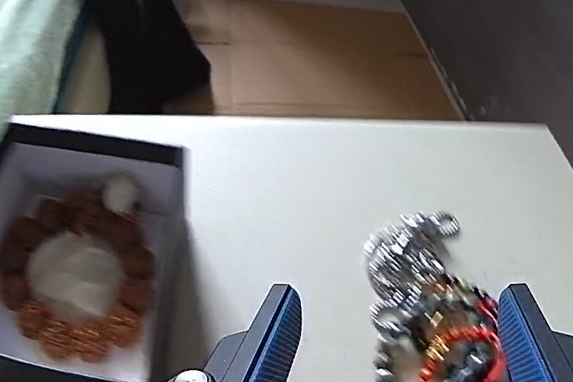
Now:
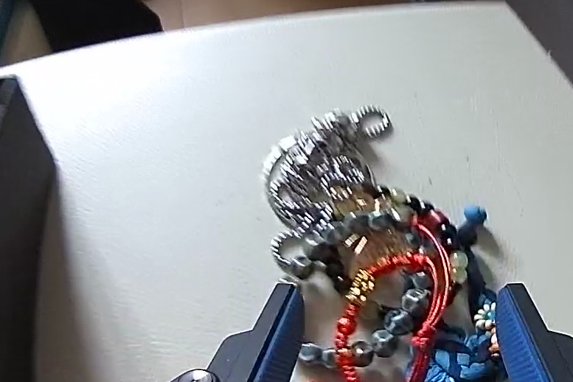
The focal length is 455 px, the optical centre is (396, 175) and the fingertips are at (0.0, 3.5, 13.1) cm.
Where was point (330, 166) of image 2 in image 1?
[417, 257]
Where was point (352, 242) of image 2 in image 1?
[429, 315]
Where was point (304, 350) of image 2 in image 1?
out of view
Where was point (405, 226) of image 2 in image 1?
[472, 308]
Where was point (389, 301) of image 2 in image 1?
[455, 359]
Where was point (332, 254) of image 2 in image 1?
[416, 322]
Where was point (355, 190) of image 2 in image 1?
[436, 277]
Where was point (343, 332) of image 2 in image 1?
[425, 379]
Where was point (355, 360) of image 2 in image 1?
out of view
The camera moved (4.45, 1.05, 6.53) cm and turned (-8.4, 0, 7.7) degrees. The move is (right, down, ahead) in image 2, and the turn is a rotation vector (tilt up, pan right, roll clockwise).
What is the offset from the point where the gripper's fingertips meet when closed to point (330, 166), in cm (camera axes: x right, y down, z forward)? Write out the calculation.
In image 1: (417, 257)
Lens distortion: small
Without the rotation = (417, 257) rotated by (8.4, 0, -7.7) degrees = (423, 186)
Disparity in x = 423 − 330 = 93 px
Pixels from centre = 423 − 396 = 27 px
Depth = (focal length × move right − pixels from centre × move ahead) / disparity = (455 × 4.45 − 27 × 6.53) / 93 = (2024.75 − 176.31) / 93 = 1848.44 / 93 = 19.9 cm
Right of the camera = (x − centre x) × depth / focal length = (330 − 396) × 19.9 / 455 = -2.9 cm
Down from the camera = (y − centre y) × depth / focal length = (166 − 175) × 19.9 / 455 = -0.4 cm
Offset = (right, down, depth) − fingertips = (-2.9, -0.4, 19.9) − (0.0, 3.5, 13.1) = (-2.9, -3.9, 6.8) cm
Between the fingers? no
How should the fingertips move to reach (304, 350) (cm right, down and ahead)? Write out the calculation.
In image 1: out of view, so can't triangulate
Depth by eye ≈ 15.6 cm
Right of the camera ≈ -3.4 cm
Down from the camera ≈ 6.4 cm
Offset = (right, down, depth) − fingertips = (-3.4, 6.4, 15.6) − (0.0, 3.5, 13.1) = (-3.4, 2.9, 2.5) cm
Between the fingers? no
